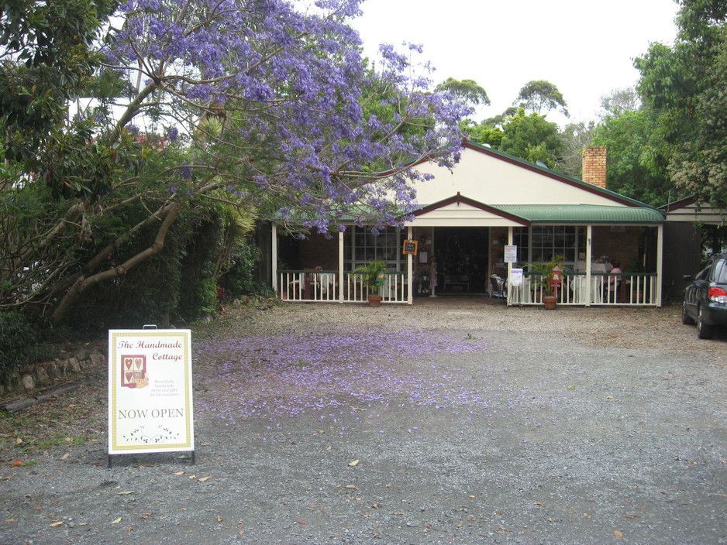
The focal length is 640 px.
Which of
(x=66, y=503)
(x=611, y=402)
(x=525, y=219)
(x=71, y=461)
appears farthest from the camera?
(x=525, y=219)

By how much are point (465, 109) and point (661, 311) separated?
9.56 meters

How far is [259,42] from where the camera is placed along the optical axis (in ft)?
26.7

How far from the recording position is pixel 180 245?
10828 millimetres

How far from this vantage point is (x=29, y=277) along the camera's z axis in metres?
8.13

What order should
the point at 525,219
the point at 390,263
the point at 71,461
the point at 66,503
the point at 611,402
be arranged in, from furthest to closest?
the point at 390,263 → the point at 525,219 → the point at 611,402 → the point at 71,461 → the point at 66,503

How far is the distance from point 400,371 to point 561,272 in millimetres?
9130

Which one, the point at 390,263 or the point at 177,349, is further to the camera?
the point at 390,263

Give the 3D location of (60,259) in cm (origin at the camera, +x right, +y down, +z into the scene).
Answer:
(-410, -17, 861)

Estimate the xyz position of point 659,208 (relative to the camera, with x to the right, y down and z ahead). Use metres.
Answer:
(8.23, -1.78, 17.69)

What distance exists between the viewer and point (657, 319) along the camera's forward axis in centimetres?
1474

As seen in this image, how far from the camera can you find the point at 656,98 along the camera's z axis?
617 inches

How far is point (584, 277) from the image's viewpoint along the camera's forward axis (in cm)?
1706

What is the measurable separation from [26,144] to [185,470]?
3.02m

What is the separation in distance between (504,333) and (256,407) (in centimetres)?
683

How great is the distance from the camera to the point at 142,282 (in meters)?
10.1

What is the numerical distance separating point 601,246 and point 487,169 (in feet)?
14.2

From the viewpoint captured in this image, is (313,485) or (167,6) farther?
(167,6)

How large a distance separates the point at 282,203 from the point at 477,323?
606cm

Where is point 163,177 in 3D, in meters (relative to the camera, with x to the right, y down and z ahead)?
(-2.68, -1.27, 8.49)

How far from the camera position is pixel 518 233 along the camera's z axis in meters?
19.7

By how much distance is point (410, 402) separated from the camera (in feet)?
23.4

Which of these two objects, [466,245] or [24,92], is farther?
[466,245]
